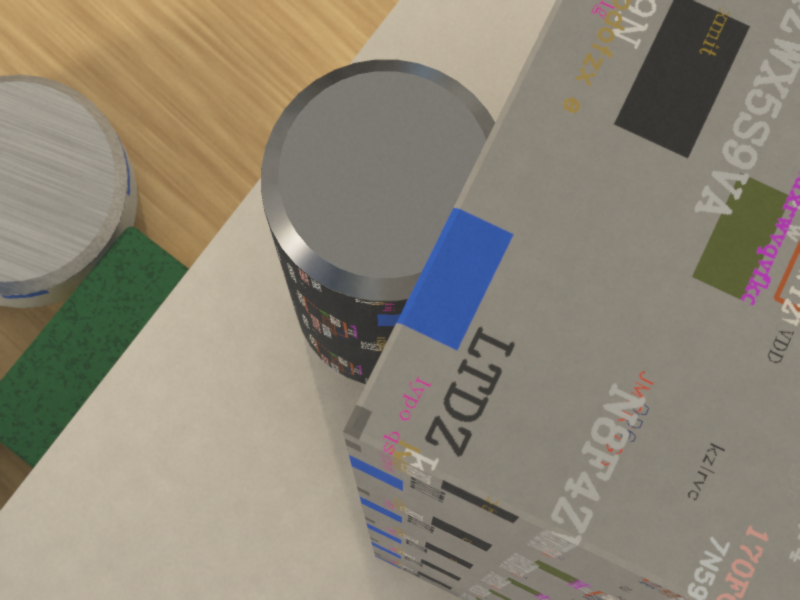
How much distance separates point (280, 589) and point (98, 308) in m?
0.200

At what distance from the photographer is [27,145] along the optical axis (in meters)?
0.661

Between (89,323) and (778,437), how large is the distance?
0.479 m

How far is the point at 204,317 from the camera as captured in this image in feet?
1.646

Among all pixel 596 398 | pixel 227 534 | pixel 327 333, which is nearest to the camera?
pixel 596 398

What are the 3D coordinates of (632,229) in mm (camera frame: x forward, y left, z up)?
(206, -27, 8)

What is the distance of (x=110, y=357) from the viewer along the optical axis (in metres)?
0.651

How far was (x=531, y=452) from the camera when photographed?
0.201m

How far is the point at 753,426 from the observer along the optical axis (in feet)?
0.663

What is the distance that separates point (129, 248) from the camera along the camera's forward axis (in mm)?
659

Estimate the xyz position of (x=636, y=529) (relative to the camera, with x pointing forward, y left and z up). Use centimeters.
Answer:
(20.0, -2.7, -2.6)

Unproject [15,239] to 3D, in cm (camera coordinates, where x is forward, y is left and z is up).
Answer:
(65.4, 14.2, 2.2)

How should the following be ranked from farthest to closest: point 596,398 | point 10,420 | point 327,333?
point 10,420 → point 327,333 → point 596,398

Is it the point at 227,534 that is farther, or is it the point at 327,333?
the point at 227,534

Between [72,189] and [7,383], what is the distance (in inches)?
2.97

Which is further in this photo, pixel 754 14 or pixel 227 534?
pixel 227 534

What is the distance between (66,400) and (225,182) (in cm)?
10.9

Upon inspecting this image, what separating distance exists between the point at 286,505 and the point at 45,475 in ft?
0.222

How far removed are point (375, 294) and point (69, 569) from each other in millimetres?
165

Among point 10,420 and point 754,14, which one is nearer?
point 754,14

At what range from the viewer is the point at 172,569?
48.8 cm

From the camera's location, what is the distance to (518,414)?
0.664ft

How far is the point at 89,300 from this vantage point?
65.5 centimetres
